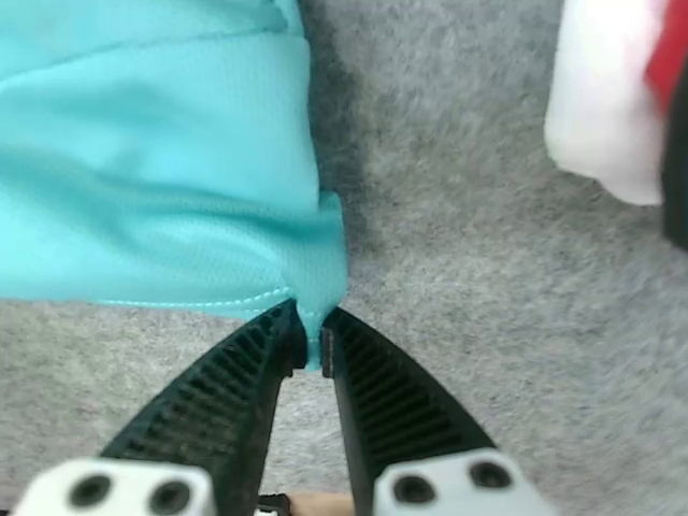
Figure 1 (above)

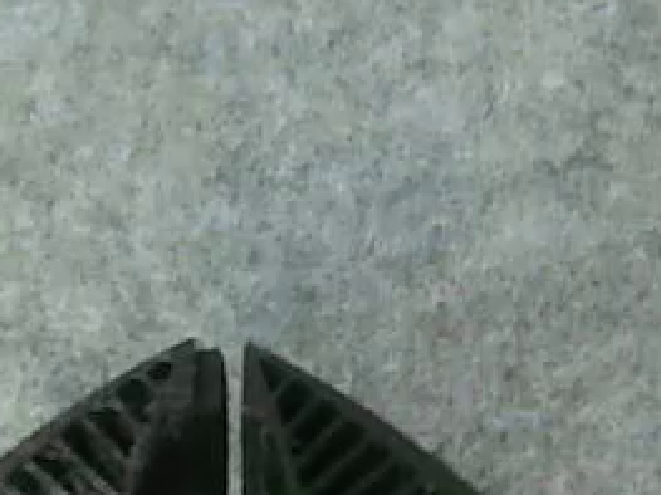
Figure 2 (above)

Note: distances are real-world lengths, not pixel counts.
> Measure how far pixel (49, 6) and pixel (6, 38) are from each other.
roughly 6 mm
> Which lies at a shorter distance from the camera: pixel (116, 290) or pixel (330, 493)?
pixel (330, 493)
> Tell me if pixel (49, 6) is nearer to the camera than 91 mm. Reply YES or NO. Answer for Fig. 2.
NO
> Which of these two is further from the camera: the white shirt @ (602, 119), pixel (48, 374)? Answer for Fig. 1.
pixel (48, 374)
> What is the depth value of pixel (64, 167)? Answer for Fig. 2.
roughly 134 mm
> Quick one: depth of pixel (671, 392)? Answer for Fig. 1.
roughly 162 mm
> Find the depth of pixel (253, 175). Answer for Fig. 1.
roughly 121 mm
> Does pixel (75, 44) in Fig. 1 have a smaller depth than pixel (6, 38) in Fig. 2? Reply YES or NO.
YES
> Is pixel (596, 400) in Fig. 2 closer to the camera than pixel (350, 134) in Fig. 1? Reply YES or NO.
NO
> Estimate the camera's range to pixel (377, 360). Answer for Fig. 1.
roughly 109 mm
